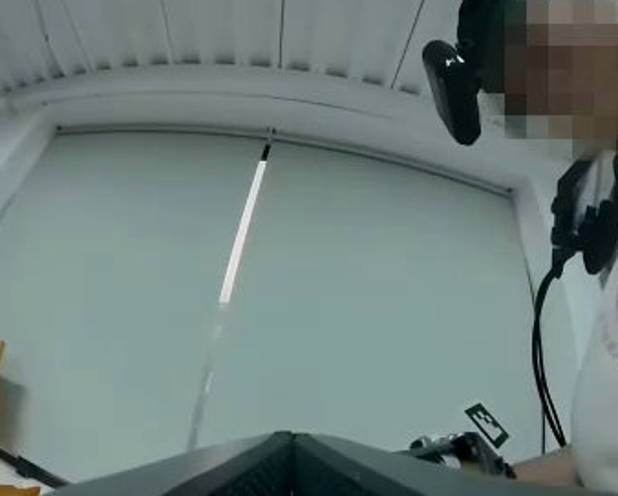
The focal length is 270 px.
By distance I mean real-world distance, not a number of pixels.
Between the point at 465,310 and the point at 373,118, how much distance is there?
4.176ft

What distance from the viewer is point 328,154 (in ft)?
5.850

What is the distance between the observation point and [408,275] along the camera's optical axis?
1.392 metres

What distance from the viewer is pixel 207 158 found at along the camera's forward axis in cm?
165.9

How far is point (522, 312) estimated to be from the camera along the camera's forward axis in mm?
1395

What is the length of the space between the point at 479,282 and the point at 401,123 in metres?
1.089

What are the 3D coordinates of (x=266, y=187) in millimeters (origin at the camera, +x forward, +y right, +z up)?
(1577, -241, 347)

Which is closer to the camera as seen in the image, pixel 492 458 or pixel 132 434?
pixel 492 458

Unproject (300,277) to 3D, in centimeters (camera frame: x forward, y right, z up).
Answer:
(130.6, -3.8, -13.7)

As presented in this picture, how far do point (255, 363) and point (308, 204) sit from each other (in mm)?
895

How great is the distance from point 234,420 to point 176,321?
1.664 feet

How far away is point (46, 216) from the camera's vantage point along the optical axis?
133.3 cm

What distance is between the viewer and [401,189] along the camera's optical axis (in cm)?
171.6

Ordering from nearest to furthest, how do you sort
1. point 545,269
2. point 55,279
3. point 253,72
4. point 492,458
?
point 492,458 < point 55,279 < point 545,269 < point 253,72

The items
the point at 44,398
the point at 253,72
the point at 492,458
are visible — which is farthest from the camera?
the point at 253,72

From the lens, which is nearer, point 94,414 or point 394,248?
point 94,414

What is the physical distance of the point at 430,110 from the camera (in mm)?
1777

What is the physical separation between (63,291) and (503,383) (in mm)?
2329

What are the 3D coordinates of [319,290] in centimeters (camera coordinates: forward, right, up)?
(128.2, 4.8, -19.5)

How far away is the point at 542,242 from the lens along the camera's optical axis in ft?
5.087

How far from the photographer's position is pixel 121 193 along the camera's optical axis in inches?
57.82

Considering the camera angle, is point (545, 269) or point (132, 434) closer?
point (132, 434)

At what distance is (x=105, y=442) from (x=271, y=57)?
2.306m
